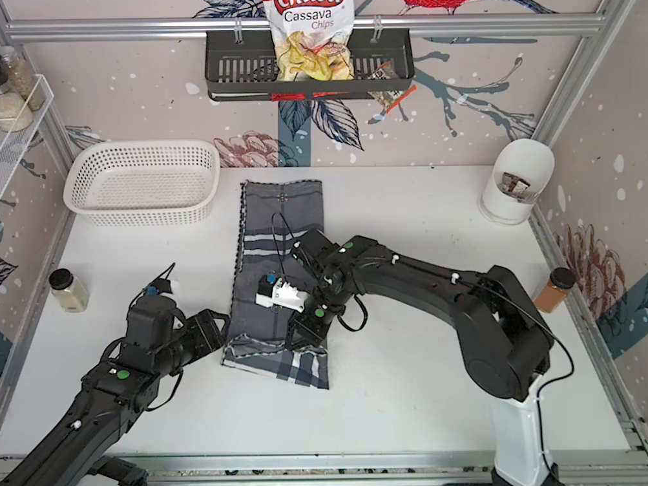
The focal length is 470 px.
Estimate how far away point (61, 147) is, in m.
1.170
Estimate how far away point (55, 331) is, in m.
0.964
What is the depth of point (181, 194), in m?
1.201
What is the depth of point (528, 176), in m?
1.081
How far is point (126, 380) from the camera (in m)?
0.604
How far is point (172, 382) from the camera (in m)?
0.728
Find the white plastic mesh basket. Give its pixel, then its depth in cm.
(145, 183), 122.1 cm
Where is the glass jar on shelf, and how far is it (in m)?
(22, 80), 0.869 m
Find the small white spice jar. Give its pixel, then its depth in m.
(70, 293), 0.931 m
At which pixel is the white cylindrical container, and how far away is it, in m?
(523, 168), 1.079 m
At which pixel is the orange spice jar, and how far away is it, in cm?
(557, 289), 91.7 cm
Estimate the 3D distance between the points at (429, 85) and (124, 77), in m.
0.713
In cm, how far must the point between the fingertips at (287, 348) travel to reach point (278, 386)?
7.5
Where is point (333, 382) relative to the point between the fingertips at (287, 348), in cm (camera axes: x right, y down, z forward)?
8.6, 6.9, 1.2
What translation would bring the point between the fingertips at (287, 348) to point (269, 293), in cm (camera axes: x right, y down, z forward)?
-3.3, -11.1, -5.2
